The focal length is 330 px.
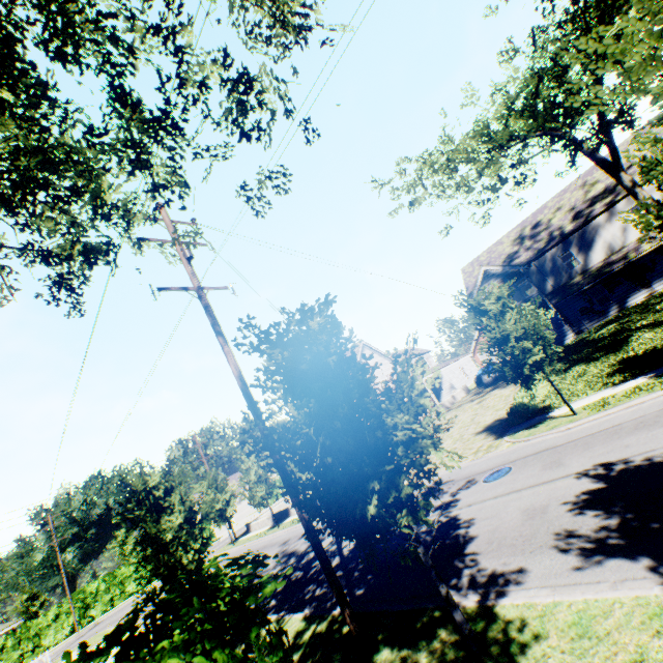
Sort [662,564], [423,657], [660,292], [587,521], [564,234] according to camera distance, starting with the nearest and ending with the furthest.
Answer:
1. [662,564]
2. [423,657]
3. [587,521]
4. [660,292]
5. [564,234]

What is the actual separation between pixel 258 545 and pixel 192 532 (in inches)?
549

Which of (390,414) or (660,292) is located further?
(660,292)

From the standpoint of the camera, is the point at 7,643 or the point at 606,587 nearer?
the point at 606,587

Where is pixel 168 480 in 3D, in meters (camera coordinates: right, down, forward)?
(-6.83, 6.22, 13.87)

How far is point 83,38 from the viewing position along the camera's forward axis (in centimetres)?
405

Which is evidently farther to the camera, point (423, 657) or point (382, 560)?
point (382, 560)

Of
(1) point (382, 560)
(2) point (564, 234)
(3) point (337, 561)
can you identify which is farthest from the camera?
(2) point (564, 234)

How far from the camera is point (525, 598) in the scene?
17.9ft

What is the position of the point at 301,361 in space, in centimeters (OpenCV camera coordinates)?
(-50, 50, 561)

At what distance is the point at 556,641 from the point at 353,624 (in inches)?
149

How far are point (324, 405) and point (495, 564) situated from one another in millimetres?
5356

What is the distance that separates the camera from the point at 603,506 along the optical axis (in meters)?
6.83

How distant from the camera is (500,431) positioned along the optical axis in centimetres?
1719

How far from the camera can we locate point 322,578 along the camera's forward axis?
11.5m

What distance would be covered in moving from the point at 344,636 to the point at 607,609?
5.29 m

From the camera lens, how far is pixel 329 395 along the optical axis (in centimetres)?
521

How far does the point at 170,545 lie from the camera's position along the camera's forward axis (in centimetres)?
1259

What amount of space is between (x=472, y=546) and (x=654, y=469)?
14.0ft

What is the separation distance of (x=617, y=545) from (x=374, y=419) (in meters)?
4.85

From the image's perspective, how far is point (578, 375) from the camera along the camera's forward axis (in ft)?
57.7

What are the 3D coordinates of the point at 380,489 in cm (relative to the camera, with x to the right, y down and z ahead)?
(77, 247, 519)

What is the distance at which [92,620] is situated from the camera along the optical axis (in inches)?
1419
